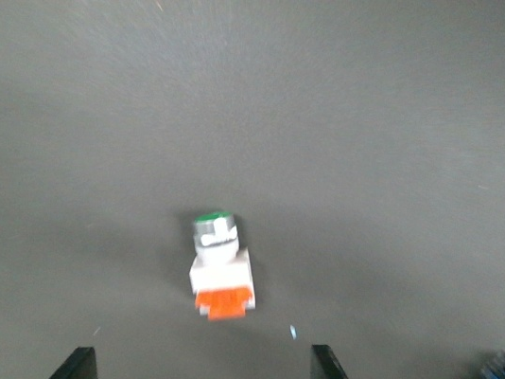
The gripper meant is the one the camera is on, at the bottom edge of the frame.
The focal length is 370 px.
Q: Quick check: fingertips to the green-capped button at (222, 265), along the approach axis, how far? No need to be exact.
A: 7 centimeters
Q: My hand camera: how far up or down to the green-capped button at (222, 265) from my aim? No need to be exact.
A: up by 4 centimeters
